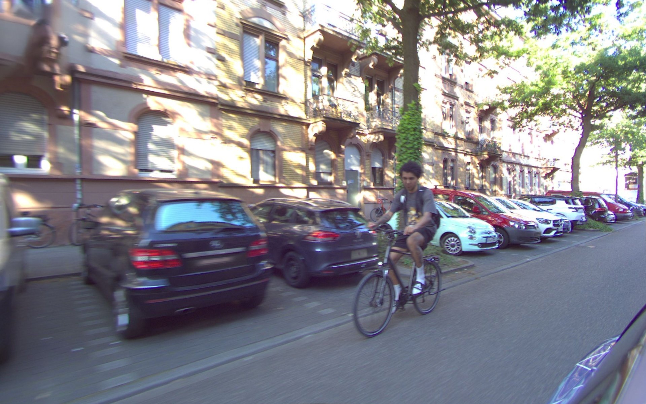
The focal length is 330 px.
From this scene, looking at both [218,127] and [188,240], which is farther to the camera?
[218,127]

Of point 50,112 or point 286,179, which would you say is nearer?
point 50,112

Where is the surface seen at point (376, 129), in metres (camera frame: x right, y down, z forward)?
(2.86, -3.28, 16.47)

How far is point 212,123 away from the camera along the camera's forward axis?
11756mm

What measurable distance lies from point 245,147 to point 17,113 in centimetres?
640

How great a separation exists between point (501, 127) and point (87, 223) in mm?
30385

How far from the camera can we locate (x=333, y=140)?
15.7 m

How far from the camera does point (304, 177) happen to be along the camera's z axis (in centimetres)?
1439

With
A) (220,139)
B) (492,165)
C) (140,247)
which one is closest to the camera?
(140,247)

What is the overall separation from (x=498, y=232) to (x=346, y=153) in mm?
8707

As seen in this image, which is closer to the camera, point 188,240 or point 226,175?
point 188,240

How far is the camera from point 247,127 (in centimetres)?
1265

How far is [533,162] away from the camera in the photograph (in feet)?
107

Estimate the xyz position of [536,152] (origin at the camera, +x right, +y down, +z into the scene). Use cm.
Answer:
(2195, -445, 3366)

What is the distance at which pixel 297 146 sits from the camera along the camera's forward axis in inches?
558

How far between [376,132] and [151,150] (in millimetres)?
10303

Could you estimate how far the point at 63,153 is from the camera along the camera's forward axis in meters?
9.18

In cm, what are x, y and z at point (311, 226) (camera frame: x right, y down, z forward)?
(-13, 45, 559)

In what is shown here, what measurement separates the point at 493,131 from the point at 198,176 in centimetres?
2554

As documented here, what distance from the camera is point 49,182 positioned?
898cm

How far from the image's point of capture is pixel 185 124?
11159 millimetres

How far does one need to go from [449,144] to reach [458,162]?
1.85 m

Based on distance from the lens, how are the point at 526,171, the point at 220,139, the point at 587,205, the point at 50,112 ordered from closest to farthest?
the point at 50,112, the point at 220,139, the point at 587,205, the point at 526,171
